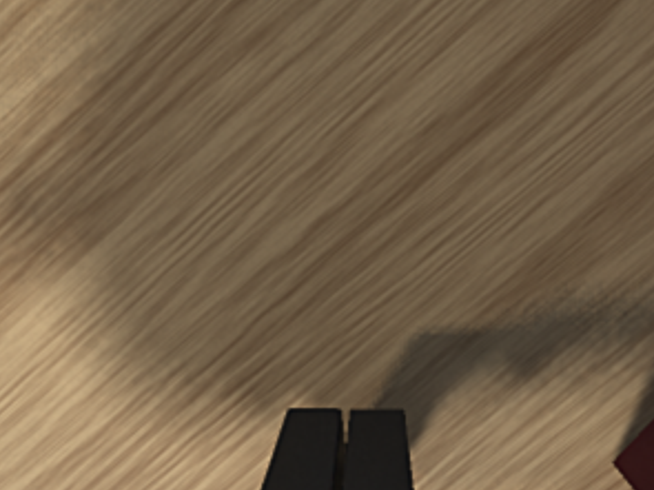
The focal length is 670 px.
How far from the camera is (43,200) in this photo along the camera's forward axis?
4.18 inches

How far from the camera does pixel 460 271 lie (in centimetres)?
10.5

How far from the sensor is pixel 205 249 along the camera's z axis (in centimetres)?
10.6

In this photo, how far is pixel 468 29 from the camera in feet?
0.326

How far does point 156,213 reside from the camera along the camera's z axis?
4.16 inches

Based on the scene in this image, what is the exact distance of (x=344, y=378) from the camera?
109 millimetres

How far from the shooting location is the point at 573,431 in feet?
0.357

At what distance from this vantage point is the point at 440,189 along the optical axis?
0.103 m
